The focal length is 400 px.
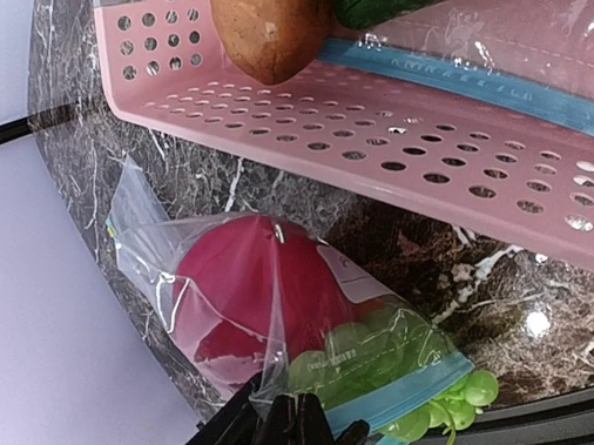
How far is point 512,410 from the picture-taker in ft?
0.69

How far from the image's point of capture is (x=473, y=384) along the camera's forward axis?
0.17 m

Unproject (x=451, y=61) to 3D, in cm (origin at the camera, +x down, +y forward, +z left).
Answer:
(-6.9, 15.6, -6.7)

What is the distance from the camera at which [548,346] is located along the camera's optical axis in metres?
0.18

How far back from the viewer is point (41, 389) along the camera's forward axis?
0.56 meters

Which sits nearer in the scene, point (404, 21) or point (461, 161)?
point (461, 161)

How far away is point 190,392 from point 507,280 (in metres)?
0.57

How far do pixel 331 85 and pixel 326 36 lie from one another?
3.6 centimetres

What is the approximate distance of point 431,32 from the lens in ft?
0.52

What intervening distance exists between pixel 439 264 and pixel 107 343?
2.134 feet

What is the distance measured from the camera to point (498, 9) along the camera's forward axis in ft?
0.44

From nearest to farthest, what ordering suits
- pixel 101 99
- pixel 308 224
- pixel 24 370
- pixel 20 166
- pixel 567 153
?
pixel 567 153 → pixel 308 224 → pixel 101 99 → pixel 24 370 → pixel 20 166

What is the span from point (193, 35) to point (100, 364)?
2.042 ft

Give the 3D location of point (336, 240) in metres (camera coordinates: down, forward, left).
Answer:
(0.011, 0.252, -0.025)

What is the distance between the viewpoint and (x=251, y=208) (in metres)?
0.30

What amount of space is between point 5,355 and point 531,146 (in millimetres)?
774

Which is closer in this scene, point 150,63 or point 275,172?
point 150,63

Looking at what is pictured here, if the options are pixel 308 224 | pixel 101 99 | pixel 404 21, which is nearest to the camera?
pixel 404 21

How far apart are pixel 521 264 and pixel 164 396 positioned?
67.7 cm

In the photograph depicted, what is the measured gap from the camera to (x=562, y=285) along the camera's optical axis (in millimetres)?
164

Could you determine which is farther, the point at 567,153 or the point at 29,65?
the point at 29,65

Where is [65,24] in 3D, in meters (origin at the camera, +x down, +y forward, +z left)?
(-0.248, 0.406, 0.294)

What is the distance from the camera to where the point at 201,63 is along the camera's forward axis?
23.9cm
